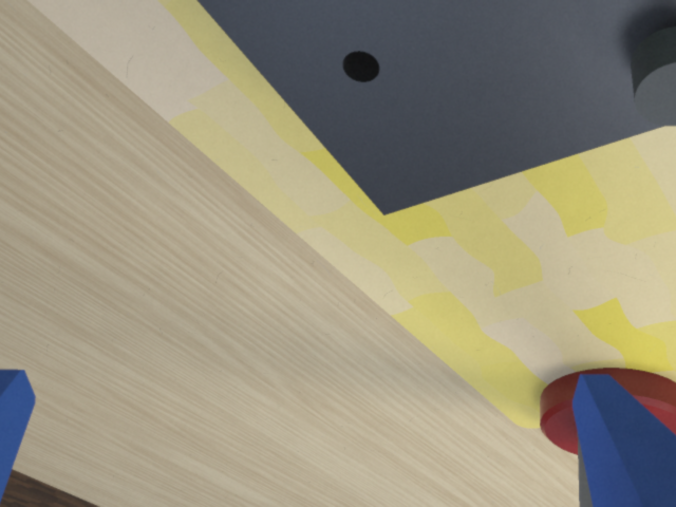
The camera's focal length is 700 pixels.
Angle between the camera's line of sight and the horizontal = 37 degrees
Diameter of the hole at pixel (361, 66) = 1.2 centimetres
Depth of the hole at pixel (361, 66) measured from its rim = 1.2 centimetres
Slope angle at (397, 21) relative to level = 0 degrees
